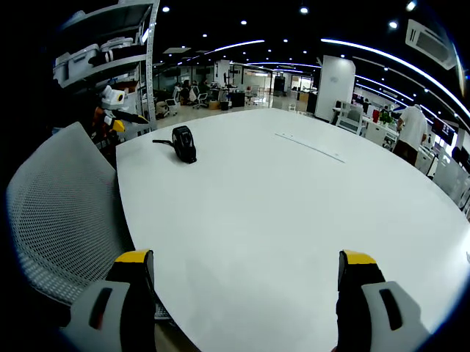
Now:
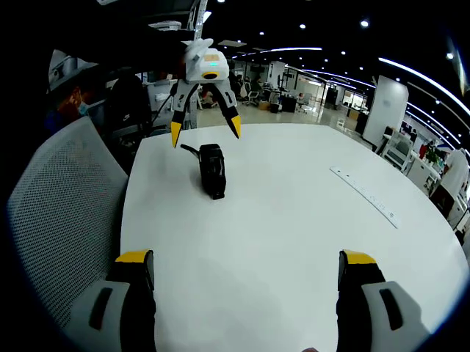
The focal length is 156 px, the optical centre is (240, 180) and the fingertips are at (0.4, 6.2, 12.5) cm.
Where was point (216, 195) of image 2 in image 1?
[190, 160]
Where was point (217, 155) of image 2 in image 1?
[186, 131]
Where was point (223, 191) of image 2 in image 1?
[195, 156]
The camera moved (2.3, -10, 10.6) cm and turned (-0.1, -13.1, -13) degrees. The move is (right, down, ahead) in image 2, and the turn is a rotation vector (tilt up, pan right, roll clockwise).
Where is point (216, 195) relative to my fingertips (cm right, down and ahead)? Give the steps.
In image 1: (190, 160)
Lens distortion: small
Without the rotation = (190, 160) rotated by (0.1, 13.1, 13) degrees = (232, 154)
Disparity in y = 154 - 195 = -41 px
Pixels from centre = 154 - 180 = -26 px
Depth = (focal length × move down - pixels from centre × move ahead) / disparity = (156 × (-10) - (-26) × 10.6) / (-41) = (-1560 - (-275.6)) / (-41) = -1284.4 / (-41) = 31.3 cm
Right of the camera = (x - centre x) × depth / focal length = (216 - 240) × 31.3 / 156 = -4.8 cm
Down from the camera = (y - centre y) × depth / focal length = (195 - 180) × 31.3 / 156 = 3.0 cm
Offset = (right, down, depth) - fingertips = (-4.8, 3.0, 31.3) - (0.4, 6.2, 12.5) = (-5.2, -3.2, 18.8) cm
If I closed now, would that point be between the fingertips? no
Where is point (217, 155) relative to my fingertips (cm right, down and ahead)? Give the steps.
In image 1: (186, 131)
Lens distortion: too large to triangulate
Depth ≈ 29.5 cm
Right of the camera ≈ -4.5 cm
Down from the camera ≈ -4.8 cm
Offset = (right, down, depth) - fingertips = (-4.5, -4.8, 29.5) - (0.4, 6.2, 12.5) = (-4.9, -11.0, 17.0) cm
If I closed now, would that point be between the fingertips? no
